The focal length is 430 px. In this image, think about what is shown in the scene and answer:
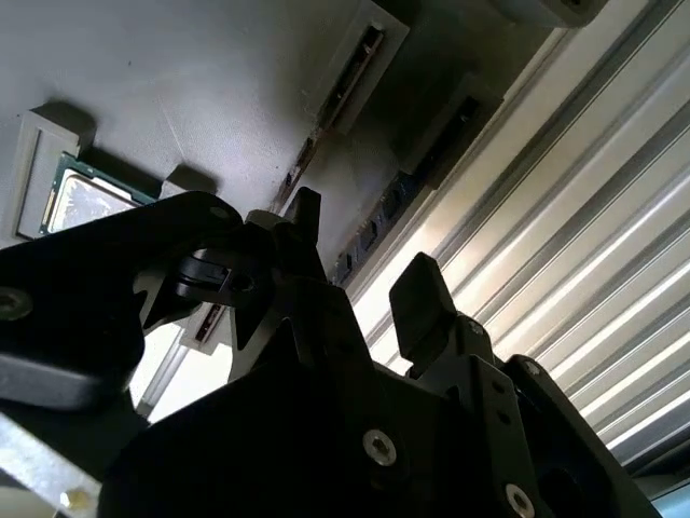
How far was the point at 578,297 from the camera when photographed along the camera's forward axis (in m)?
0.204

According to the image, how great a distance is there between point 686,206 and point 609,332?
7.1 cm

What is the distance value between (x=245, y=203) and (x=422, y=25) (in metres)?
0.090

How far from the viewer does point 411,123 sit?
15.5 centimetres

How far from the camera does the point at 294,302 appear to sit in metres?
0.095

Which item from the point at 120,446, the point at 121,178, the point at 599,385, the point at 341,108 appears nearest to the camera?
the point at 120,446

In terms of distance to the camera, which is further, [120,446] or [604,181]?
[604,181]

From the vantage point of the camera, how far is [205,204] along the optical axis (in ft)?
0.355

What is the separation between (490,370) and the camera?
0.097 metres

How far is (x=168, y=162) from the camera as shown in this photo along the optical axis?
0.524ft

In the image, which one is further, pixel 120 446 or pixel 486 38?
pixel 486 38

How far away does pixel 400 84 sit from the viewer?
147 millimetres

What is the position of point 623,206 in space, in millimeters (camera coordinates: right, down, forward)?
(119, -22, 179)

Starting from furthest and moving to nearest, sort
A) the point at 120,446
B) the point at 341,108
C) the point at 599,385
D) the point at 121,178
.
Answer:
the point at 599,385, the point at 121,178, the point at 341,108, the point at 120,446

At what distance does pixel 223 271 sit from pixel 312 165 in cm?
7.2

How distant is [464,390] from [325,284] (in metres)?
0.039

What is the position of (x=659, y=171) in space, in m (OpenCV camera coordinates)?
(0.128, -0.035, 0.171)

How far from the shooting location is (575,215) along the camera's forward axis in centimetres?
18.1

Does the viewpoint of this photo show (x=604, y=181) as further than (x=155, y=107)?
Yes

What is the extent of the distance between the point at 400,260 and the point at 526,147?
69 mm

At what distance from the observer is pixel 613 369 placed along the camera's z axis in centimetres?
23.0

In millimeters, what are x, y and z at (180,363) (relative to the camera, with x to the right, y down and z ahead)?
(-86, 55, 223)

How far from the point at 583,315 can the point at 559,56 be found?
0.125m
